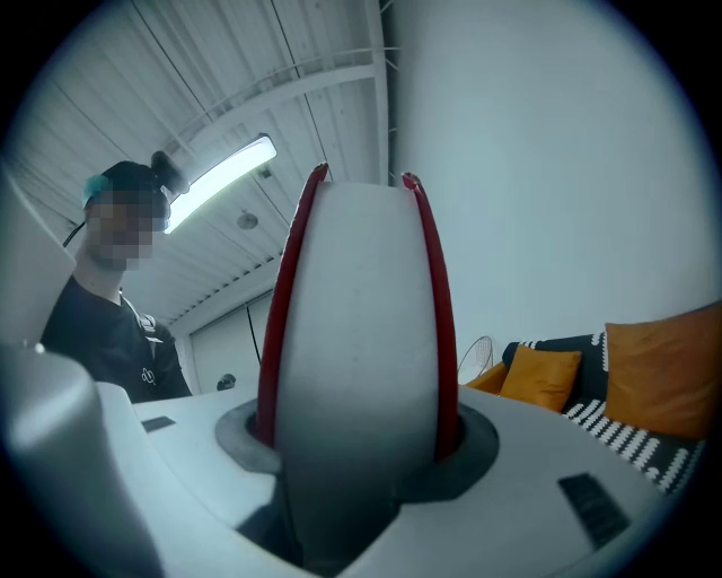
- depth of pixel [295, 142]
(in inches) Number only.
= 43.4
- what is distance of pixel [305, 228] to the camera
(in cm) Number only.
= 8.6
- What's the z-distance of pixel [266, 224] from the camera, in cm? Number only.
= 176.3
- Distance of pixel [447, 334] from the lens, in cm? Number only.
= 6.8
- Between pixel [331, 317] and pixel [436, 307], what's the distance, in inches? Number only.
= 1.9
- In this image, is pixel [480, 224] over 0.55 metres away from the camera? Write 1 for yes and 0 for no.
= 1
